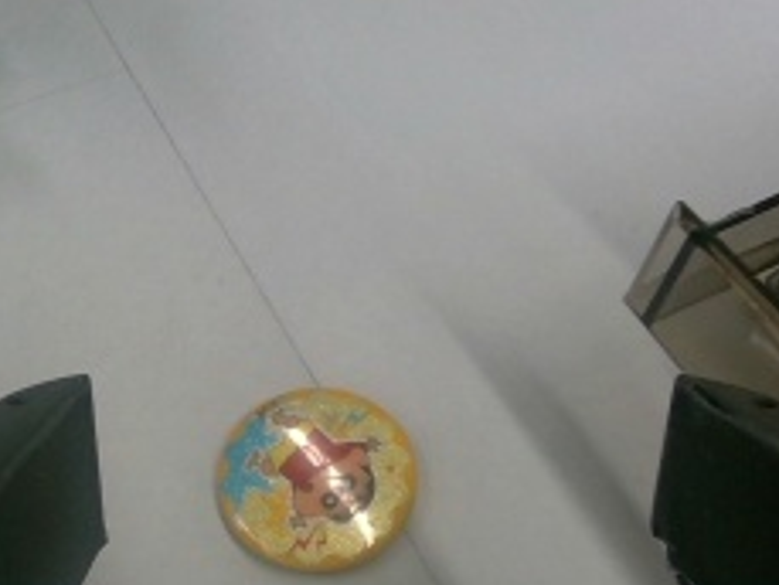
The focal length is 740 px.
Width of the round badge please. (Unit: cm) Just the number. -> 4
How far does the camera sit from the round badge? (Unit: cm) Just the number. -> 16
